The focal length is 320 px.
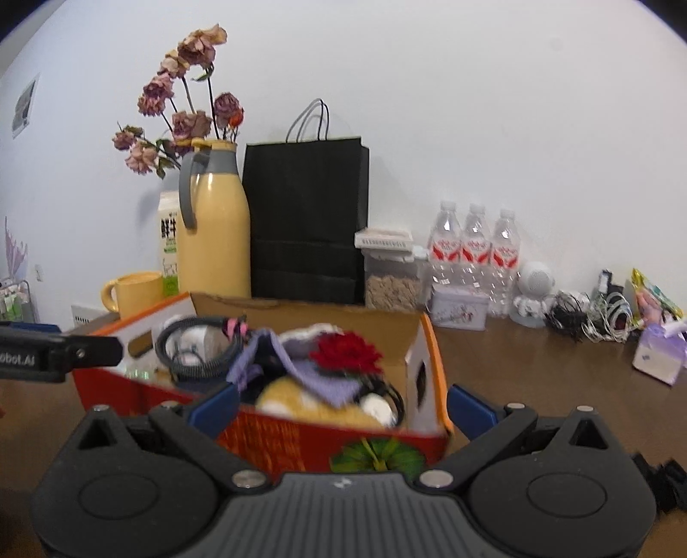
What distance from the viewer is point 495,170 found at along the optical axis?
57.3cm

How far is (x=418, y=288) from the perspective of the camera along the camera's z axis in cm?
55.1

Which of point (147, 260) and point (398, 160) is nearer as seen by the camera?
point (398, 160)

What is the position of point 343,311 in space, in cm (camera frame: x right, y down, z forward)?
(-0.1, 0.2, 39.0)

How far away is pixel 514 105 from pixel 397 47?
291 mm

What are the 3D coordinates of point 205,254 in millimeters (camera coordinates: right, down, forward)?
(-230, -91, 488)

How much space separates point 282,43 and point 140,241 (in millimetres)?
697

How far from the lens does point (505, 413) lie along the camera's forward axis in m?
0.091

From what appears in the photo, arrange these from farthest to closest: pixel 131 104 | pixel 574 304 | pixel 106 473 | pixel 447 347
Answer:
pixel 131 104, pixel 574 304, pixel 447 347, pixel 106 473

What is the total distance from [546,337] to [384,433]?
0.502 m

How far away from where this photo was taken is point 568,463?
0.169ft

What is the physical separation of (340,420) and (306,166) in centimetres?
49.7

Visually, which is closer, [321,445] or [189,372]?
[321,445]

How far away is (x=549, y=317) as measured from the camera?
0.582 metres

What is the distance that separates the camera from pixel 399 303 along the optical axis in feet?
1.852

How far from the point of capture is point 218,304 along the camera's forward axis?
0.418m

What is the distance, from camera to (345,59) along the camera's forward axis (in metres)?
0.563

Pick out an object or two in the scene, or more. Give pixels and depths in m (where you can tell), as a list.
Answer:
- small tin (460, 307): 0.536 m
- clear food container (391, 275)
- coiled black cable (193, 348)
- purple cloth (309, 374): 0.239 m
- red flower (346, 350): 0.248 m
- white figurine (533, 292): 0.567 m
